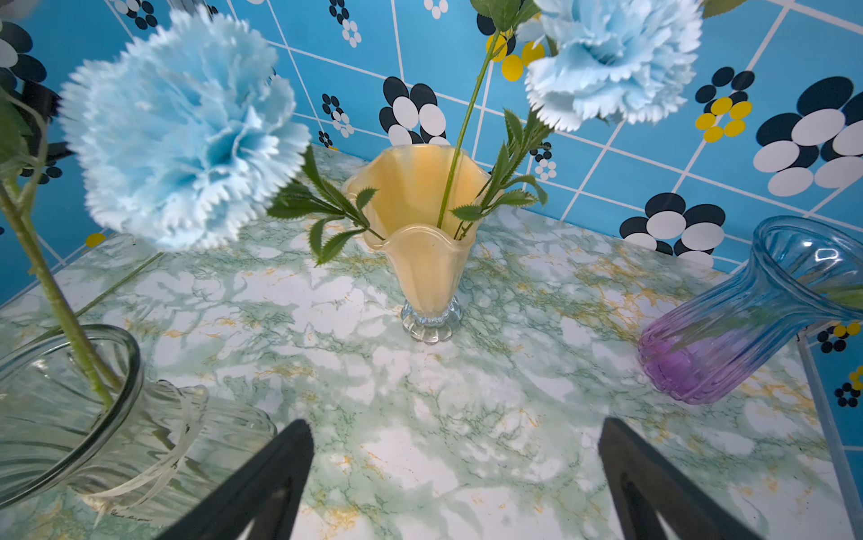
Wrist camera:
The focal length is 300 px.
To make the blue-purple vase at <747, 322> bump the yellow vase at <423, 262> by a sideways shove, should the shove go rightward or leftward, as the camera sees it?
leftward

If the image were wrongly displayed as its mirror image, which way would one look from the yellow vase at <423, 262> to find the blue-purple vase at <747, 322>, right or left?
left

